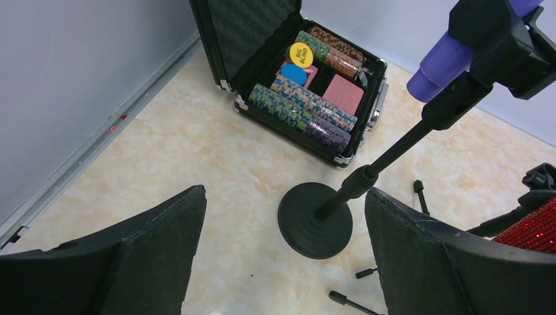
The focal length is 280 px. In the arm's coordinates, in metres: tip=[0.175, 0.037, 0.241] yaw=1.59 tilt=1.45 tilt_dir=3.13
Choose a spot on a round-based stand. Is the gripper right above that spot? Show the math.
Round-based stand: at (317, 237)
Going straight down, the gripper lands at: (226, 275)
Gap right in the image ≈ 0.113 m
Gap up in the image ≈ 0.052 m
Image right, in the arm's axes = (cos(yaw), sin(yaw)) = (cos(1.59), sin(1.59)) = (-0.019, 1.000)
Image up, in the arm's axes = (-sin(yaw), cos(yaw)) = (-1.000, -0.019)
Move = gap right × image right + gap up × image up = 0.113 × (-0.019, 1.000) + 0.052 × (-1.000, -0.019) = (-0.054, 0.112) m
New position = tip + move = (0.175, 0.037) + (-0.054, 0.112) = (0.121, 0.149) m
Distance to move = √((-0.054)² + 0.112²) = 0.124 m
Lined up (within 0.02 m)? 0.124 ≥ 0.02, so no
